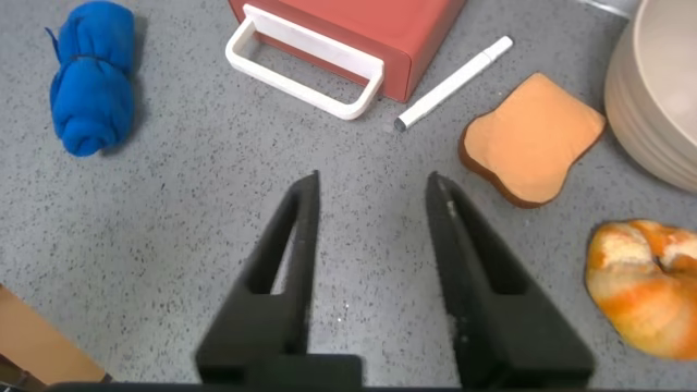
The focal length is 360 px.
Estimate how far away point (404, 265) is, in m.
0.310
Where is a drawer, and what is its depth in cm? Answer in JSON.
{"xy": [349, 26], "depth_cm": 28.9}
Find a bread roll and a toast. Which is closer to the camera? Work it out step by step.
Bread roll: at (645, 284), depth ≈ 25.5 cm
Toast: at (532, 137), depth ≈ 31.1 cm
Compare the depths: 25.5 < 31.1
Answer: bread roll
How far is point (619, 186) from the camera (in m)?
0.316
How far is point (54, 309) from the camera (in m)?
0.322
